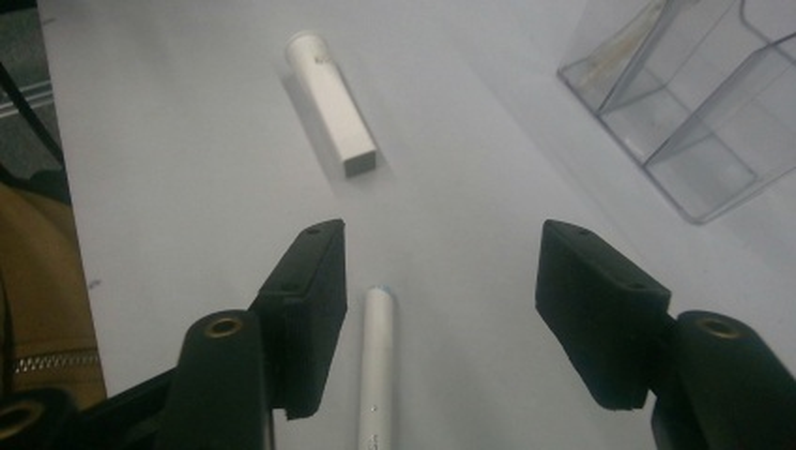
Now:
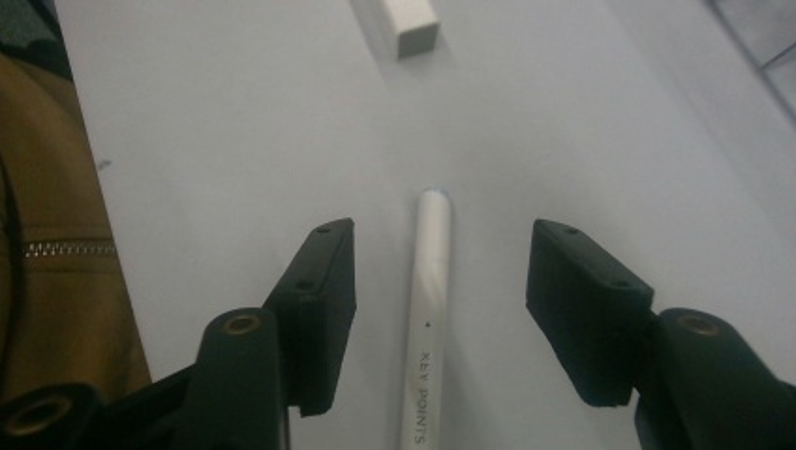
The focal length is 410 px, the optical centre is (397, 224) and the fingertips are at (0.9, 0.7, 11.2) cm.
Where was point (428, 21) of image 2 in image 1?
[368, 150]
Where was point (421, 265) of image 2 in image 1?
[369, 353]
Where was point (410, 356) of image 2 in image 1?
[361, 439]
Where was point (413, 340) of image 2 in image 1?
[363, 424]
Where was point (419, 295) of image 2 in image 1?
[367, 381]
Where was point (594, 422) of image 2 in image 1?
out of view
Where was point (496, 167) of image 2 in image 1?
[432, 262]
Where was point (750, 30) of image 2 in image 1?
[629, 135]
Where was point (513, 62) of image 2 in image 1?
[443, 174]
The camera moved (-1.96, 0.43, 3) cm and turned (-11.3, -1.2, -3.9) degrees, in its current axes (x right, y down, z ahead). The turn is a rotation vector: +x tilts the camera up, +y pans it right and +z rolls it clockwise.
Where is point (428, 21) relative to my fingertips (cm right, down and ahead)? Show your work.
In image 1: (368, 150)
Lens distortion: small
Without the rotation = (368, 150) rotated by (11.3, 1.2, 3.9) degrees = (383, 61)
Disparity in x = 383 - 428 = -45 px
Pixels from centre = 383 - 397 = -14 px
Depth = (focal length * move right - pixels from centre * move ahead) / disparity = (410 * (-1.96) - (-14) * 3) / (-45) = (-803.6 - (-42)) / (-45) = -761.6 / (-45) = 16.9 cm
Right of the camera = (x - centre x) * depth / focal length = (428 - 397) * 16.9 / 410 = 1.3 cm
Down from the camera = (y - centre y) * depth / focal length = (21 - 224) * 16.9 / 410 = -8.4 cm
From the fingertips = (right, down, depth) - fingertips = (1.3, -8.4, 16.9) - (0.9, 0.7, 11.2) = (0.4, -9.1, 5.7) cm
Between the fingers? no
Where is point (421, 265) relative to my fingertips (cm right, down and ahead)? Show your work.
In image 1: (369, 353)
Lens distortion: small
Without the rotation = (369, 353) rotated by (11.3, 1.2, 3.9) degrees = (373, 266)
Disparity in x = 373 - 421 = -48 px
Pixels from centre = 373 - 397 = -24 px
Depth = (focal length * move right - pixels from centre * move ahead) / disparity = (410 * (-1.96) - (-24) * 3) / (-48) = (-803.6 - (-72)) / (-48) = -731.6 / (-48) = 15.2 cm
Right of the camera = (x - centre x) * depth / focal length = (421 - 397) * 15.2 / 410 = 0.9 cm
Down from the camera = (y - centre y) * depth / focal length = (265 - 224) * 15.2 / 410 = 1.5 cm
From the fingertips = (right, down, depth) - fingertips = (0.9, 1.5, 15.2) - (0.9, 0.7, 11.2) = (0.0, 0.8, 4.0) cm
Between the fingers? no
